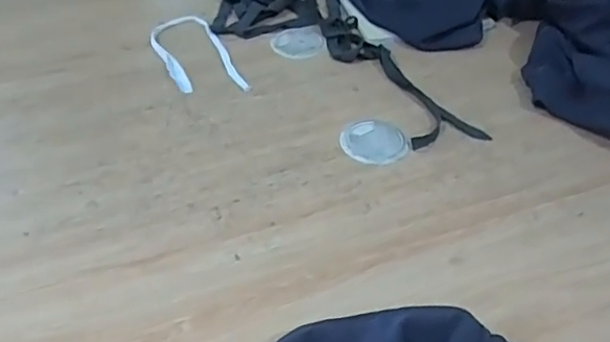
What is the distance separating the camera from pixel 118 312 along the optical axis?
0.44 meters

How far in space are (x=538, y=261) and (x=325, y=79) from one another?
303 millimetres

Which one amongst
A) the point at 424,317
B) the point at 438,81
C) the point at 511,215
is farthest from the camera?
the point at 438,81

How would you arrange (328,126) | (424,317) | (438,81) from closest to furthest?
(424,317)
(328,126)
(438,81)

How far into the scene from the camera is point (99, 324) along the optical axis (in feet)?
1.41

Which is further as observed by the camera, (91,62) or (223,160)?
(91,62)

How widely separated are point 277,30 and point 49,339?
456mm

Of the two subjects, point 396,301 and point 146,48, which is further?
point 146,48

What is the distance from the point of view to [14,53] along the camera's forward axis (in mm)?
680

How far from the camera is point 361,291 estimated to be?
0.46m

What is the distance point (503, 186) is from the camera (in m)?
0.55

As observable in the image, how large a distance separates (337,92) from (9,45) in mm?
392

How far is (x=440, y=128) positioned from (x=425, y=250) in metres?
0.16

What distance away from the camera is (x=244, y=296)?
44.9 cm

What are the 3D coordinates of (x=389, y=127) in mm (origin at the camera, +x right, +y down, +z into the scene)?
(86, -44, 599)

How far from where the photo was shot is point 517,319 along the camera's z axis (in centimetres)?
44.4

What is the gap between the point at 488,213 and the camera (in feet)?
1.73

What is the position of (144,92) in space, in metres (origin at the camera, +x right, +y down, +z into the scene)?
(-0.173, -0.085, 0.632)

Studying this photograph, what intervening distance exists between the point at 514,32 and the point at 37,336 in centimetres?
63.8

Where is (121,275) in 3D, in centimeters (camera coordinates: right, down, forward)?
(-14.4, 8.2, 46.1)

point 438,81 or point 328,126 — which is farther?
point 438,81

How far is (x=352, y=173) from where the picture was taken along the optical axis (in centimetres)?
55.5

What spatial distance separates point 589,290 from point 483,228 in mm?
96
